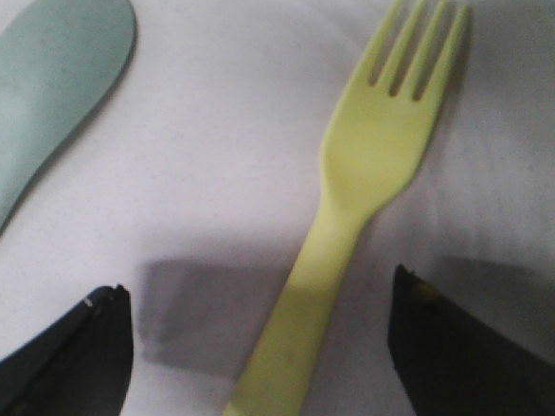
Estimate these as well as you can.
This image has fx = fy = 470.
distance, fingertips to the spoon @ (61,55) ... 0.090 metres.
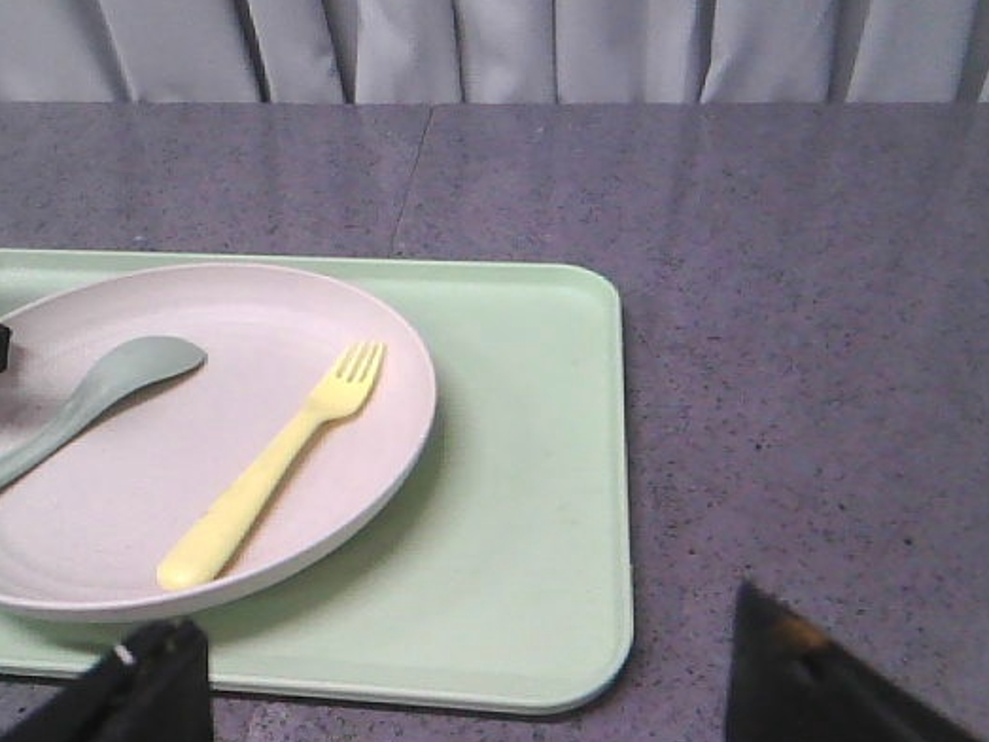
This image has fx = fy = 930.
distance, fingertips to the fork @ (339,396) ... 0.316 metres.
